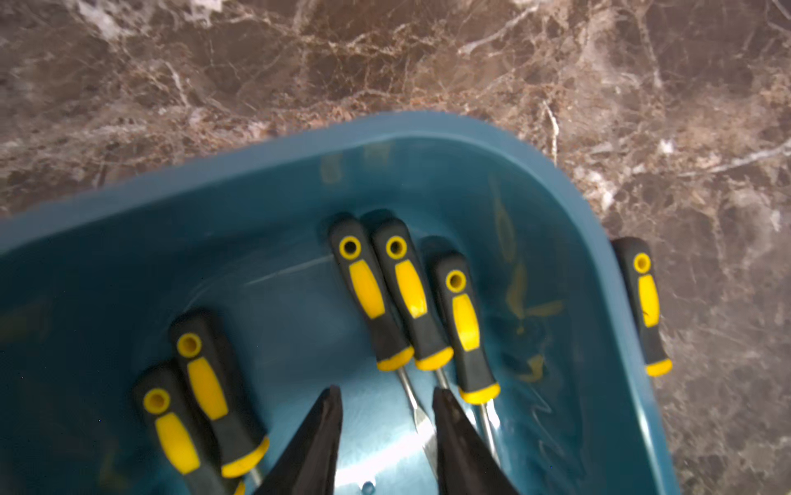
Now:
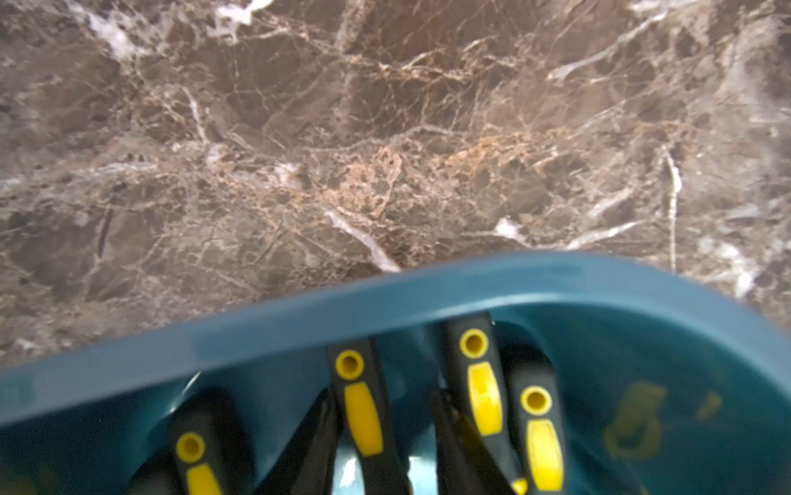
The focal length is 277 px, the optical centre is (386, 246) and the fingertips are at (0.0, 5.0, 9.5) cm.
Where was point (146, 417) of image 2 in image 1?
[149, 330]
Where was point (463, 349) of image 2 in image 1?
[388, 253]
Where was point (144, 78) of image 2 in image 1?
[131, 55]
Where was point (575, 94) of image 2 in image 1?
[479, 64]
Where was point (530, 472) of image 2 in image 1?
[456, 337]
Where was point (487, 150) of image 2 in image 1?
[416, 107]
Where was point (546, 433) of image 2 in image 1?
[465, 305]
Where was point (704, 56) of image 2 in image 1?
[567, 37]
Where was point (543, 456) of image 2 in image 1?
[464, 322]
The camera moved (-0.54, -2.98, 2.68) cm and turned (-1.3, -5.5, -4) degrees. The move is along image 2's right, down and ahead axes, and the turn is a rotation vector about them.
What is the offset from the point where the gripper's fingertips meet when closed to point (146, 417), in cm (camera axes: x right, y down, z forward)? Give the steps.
In image 1: (149, 330)
Lens distortion: small
Corrected for the turn = (149, 330) rotated by (1.3, 5.5, 4) degrees = (188, 303)
Disparity in y = 303 − 417 = -114 px
Pixels from centre = 303 − 246 = 57 px
Depth = (focal length × move down − pixels from centre × move ahead) ÷ disparity = (277 × (-2.98) − 57 × 2.68) ÷ (-114) = (-825.46 − 152.76) ÷ (-114) = -978.22 ÷ (-114) = 8.6 cm
Right of the camera ≈ -7.5 cm
Down from the camera ≈ 5.0 cm
From the fingertips = (right, down, depth) − fingertips = (-7.5, 5.0, 8.6) − (0.0, 5.0, 9.5) = (-7.5, 0.0, -0.9) cm
If I closed now, would that point be between the fingertips? no
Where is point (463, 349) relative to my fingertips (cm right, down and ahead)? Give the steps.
In image 1: (388, 253)
Lens distortion: small
Corrected for the turn = (388, 253) rotated by (1.3, 5.5, 4) degrees = (414, 248)
Disparity in y = 248 − 349 = -101 px
Pixels from centre = 248 − 246 = 2 px
Depth = (focal length × move down − pixels from centre × move ahead) ÷ disparity = (277 × (-2.98) − 2 × 2.68) ÷ (-101) = (-825.46 − 5.36) ÷ (-101) = -830.82 ÷ (-101) = 8.2 cm
Right of the camera ≈ 2.3 cm
Down from the camera ≈ 2.9 cm
From the fingertips = (right, down, depth) − fingertips = (2.3, 2.9, 8.2) − (0.0, 5.0, 9.5) = (2.3, -2.1, -1.3) cm
If I closed now, would that point be between the fingertips? no
